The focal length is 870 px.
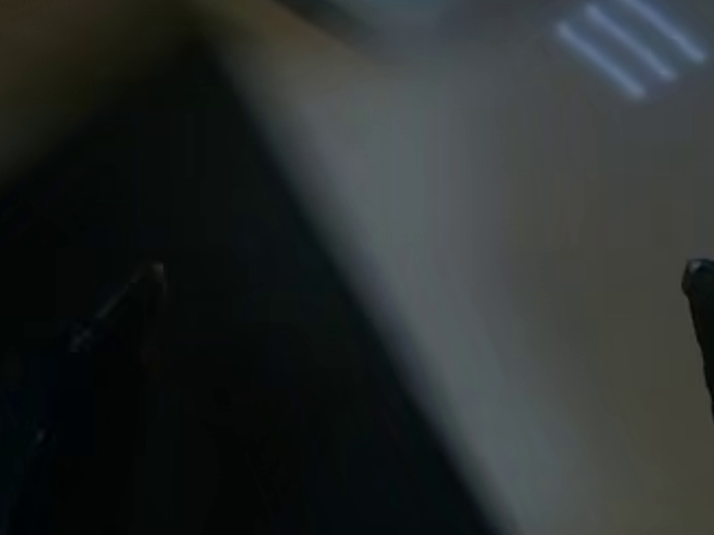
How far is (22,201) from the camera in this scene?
0.802 metres

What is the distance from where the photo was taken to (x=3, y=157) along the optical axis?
2.629 feet

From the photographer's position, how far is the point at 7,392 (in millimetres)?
82

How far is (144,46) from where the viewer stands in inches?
31.00

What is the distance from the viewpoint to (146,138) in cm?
79.2

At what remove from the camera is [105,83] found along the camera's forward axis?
788 mm

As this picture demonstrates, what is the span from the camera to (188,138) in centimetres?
78.9

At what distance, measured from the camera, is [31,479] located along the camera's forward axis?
0.074 metres
